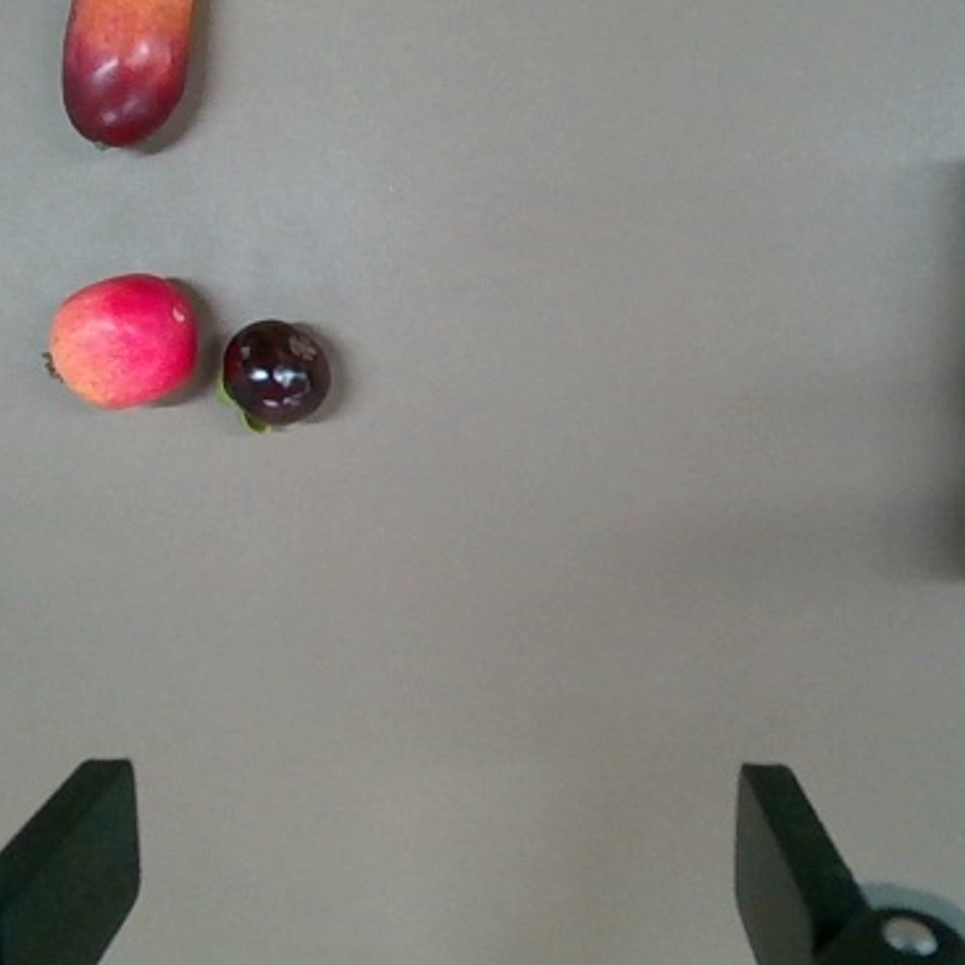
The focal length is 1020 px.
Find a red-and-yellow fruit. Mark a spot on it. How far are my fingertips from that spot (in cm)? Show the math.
Where the fingertips would meet: at (436, 817), depth ≈ 16.4 cm
Red-and-yellow fruit: at (132, 1), depth ≈ 54.0 cm
Ahead = object depth − fingertip depth = 54.0 − 16.4 = 37.6 cm
Right of the fingertips ≈ -18.6 cm
Down from the fingertips ≈ -29.2 cm
Total distance = √(ahead² + right² + down²) = √(37.6² + (-18.6)² + (-29.2)²) = 51.1 cm
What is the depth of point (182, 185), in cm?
60.5
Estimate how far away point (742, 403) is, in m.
0.612
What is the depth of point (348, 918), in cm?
66.5
